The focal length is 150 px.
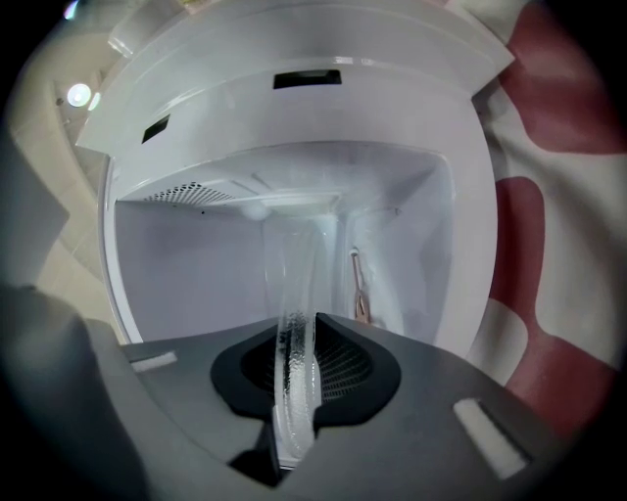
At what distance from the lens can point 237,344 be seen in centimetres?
6.4

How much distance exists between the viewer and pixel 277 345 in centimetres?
8.1

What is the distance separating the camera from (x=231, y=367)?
0.05 m

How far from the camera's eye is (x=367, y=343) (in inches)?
2.69

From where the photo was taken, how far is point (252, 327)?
0.270ft

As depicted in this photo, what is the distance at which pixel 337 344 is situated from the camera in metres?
0.08

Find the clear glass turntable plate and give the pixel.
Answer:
[295,284]

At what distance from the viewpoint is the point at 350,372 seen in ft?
0.23

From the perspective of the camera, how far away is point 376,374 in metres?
0.05

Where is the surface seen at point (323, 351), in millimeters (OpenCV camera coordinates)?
(7, 74, 93)

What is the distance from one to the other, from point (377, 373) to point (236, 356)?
2.48 inches

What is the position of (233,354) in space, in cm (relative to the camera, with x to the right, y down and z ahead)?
(-3.8, 5.1, 5.6)
